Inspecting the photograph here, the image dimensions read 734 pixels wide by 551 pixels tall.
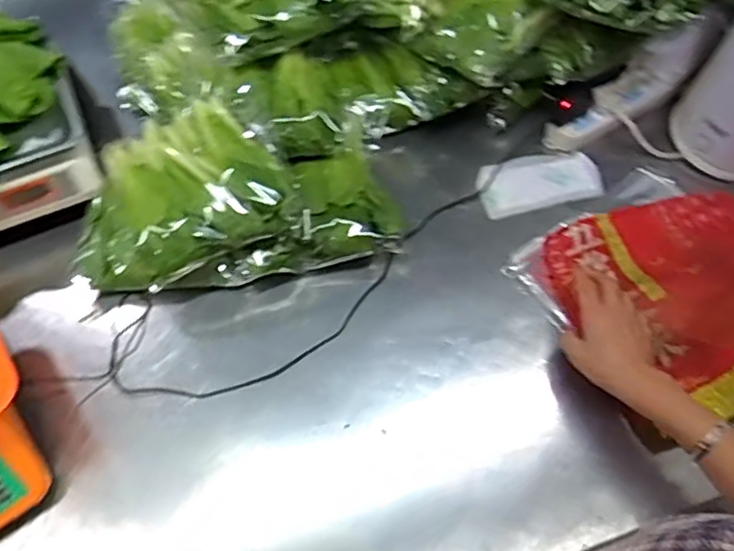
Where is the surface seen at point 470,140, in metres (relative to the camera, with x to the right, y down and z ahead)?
(0.143, -0.187, 0.896)

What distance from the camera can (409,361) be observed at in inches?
27.61

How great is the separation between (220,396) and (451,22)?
49.9 cm

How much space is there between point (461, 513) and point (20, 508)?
0.421 metres

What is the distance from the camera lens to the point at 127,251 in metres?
0.722

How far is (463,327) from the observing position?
2.354 ft

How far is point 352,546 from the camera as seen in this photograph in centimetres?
61.0

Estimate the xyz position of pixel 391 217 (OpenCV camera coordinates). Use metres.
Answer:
(0.028, -0.067, 0.757)

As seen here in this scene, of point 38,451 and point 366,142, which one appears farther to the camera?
point 366,142

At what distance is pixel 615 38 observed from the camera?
783 mm

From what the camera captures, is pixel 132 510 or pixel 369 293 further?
pixel 369 293

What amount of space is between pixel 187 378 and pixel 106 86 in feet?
1.766

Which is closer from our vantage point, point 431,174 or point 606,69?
point 606,69

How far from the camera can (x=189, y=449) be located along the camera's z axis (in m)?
0.672

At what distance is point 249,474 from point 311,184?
0.330m

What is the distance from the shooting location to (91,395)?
0.689 meters

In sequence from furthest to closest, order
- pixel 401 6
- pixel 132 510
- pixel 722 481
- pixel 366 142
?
pixel 366 142
pixel 401 6
pixel 132 510
pixel 722 481

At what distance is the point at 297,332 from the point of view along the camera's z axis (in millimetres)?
722

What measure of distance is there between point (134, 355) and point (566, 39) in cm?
64.0

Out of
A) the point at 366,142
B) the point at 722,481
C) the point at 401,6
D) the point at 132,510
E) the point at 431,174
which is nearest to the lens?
the point at 722,481

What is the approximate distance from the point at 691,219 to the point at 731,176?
0.096m

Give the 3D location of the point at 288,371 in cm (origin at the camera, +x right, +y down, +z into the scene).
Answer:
(-8.4, 10.3, 69.9)

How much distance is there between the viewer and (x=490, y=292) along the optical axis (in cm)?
74.0
